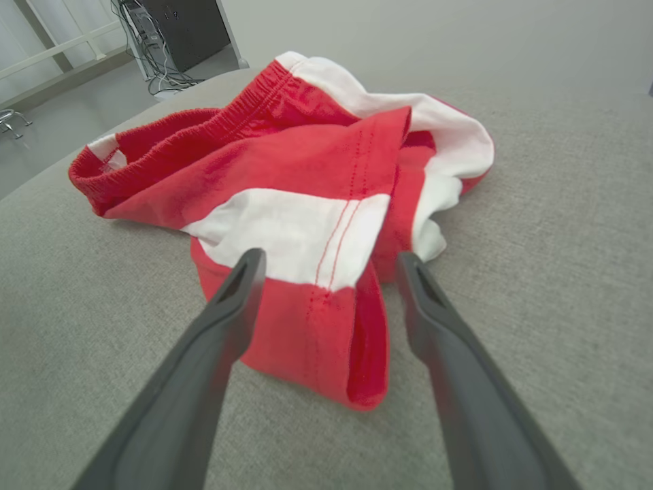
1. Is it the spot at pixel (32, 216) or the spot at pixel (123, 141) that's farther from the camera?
The spot at pixel (32, 216)
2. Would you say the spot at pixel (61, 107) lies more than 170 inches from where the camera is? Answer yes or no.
No
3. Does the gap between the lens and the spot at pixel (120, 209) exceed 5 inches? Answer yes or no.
Yes
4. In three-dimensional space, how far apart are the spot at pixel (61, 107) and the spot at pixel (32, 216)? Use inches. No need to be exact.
Approx. 94 inches
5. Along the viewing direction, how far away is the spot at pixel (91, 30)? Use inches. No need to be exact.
Approx. 85 inches
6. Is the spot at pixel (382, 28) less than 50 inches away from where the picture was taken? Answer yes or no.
Yes
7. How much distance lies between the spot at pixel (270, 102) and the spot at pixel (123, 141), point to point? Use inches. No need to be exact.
Approx. 5 inches
